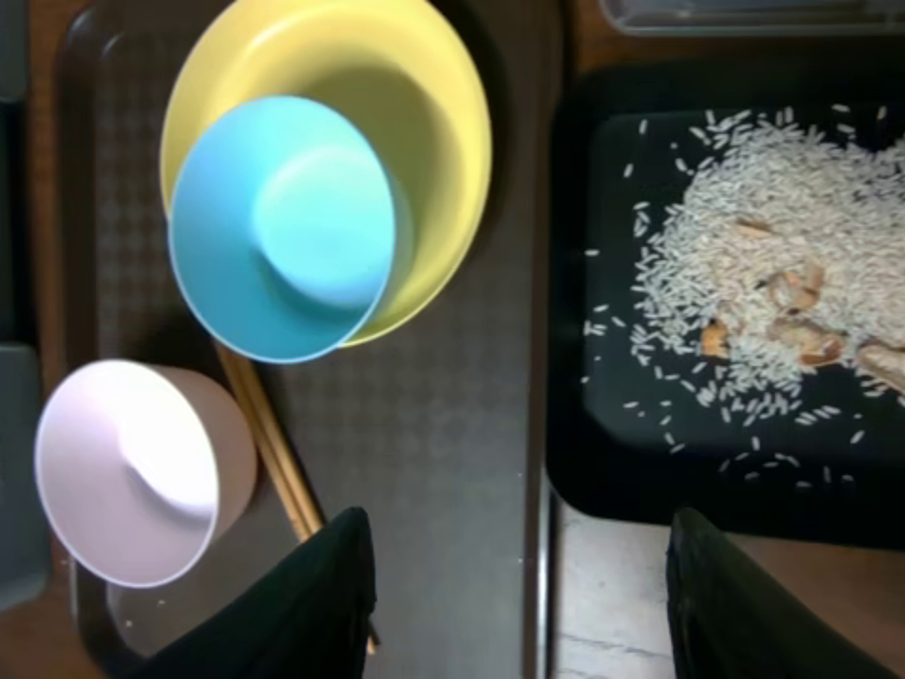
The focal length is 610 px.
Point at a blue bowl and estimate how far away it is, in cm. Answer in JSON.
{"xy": [285, 208], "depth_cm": 31.6}
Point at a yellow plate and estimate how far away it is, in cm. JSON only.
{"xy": [364, 55], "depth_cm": 30.3}
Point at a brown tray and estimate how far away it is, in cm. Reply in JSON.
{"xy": [402, 412], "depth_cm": 32.0}
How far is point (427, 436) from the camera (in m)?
0.32
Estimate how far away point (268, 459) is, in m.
0.34
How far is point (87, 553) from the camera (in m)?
0.33
